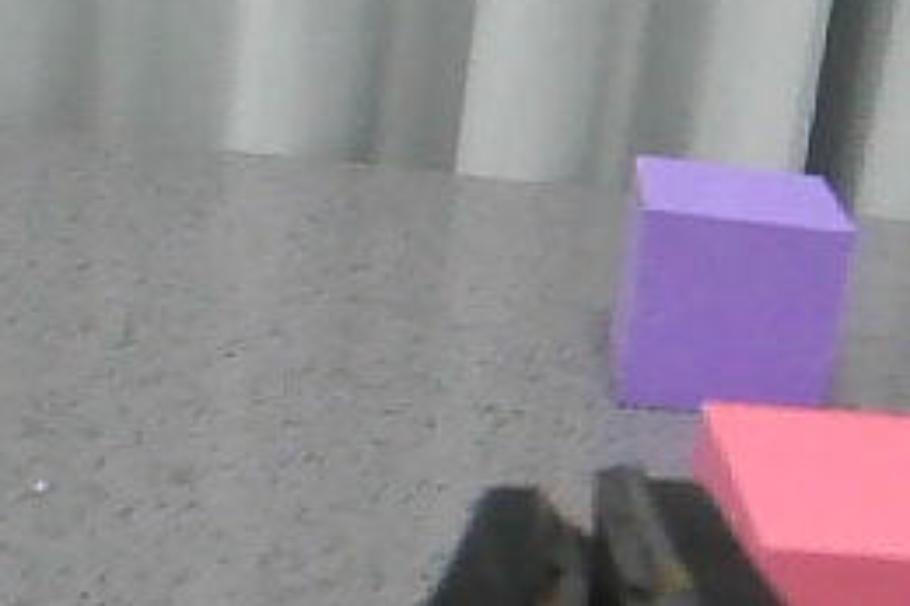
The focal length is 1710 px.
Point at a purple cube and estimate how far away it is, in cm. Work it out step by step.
Position in the image: (740, 250)
Endpoints: (626, 279), (841, 304)
Size in the image = sqrt((841 - 626)^2 + (304 - 279)^2) = 216 px
Real size ≈ 6.3 cm
Distance = focal length * real size / size in the image = 1710 * 6.3 / 216 = 49.9 cm
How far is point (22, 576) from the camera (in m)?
0.369
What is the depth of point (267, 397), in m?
0.474
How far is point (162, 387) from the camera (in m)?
0.473
